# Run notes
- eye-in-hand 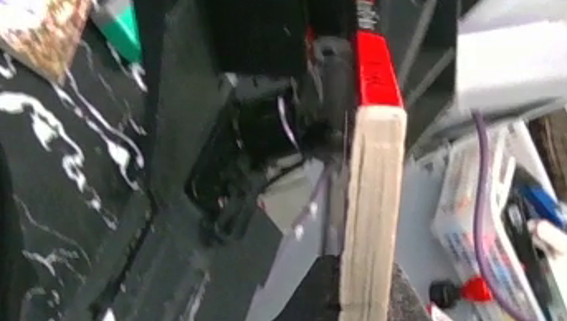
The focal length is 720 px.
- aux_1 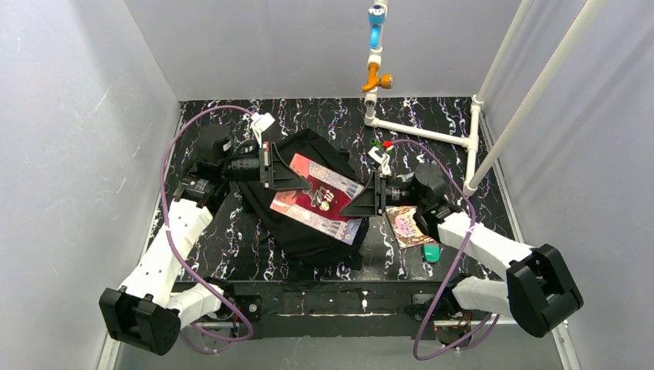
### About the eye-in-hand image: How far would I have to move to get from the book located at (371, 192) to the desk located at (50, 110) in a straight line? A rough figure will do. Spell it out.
Four hundred forty-nine millimetres

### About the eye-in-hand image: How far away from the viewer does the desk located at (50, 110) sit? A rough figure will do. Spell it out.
Five hundred three millimetres

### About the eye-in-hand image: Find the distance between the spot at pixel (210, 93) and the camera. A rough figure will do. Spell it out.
Three hundred one millimetres

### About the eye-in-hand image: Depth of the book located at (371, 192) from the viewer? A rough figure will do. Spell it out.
Eighty-seven millimetres

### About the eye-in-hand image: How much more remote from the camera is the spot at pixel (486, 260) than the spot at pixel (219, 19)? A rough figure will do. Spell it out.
Five hundred ninety millimetres

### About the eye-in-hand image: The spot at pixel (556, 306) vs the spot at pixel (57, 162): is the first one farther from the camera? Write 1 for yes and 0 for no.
1

